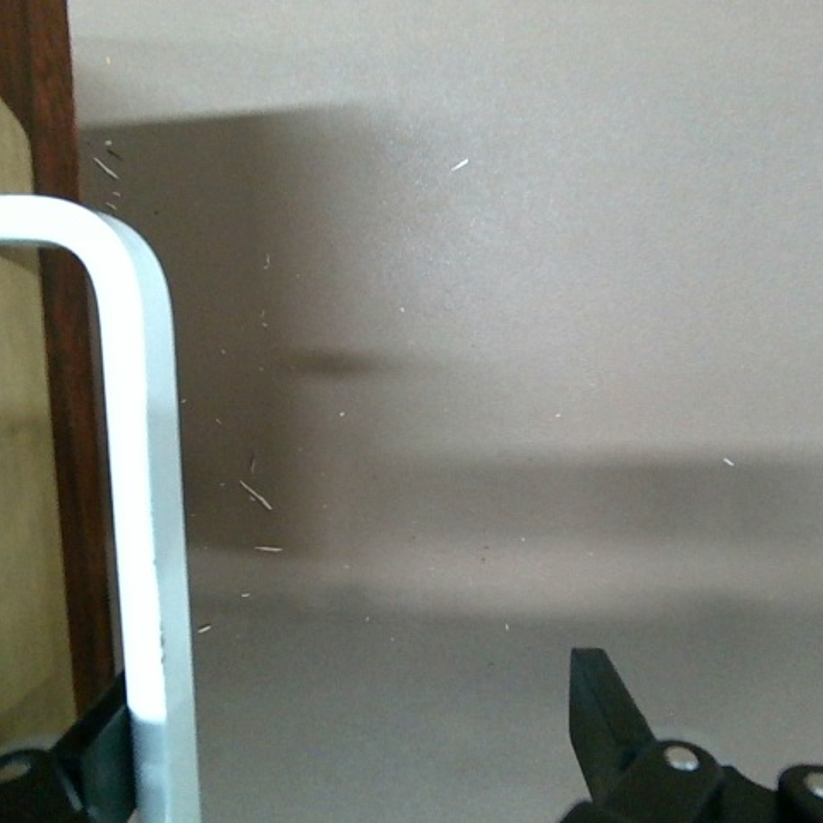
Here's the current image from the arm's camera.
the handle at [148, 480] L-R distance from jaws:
35 millimeters left.
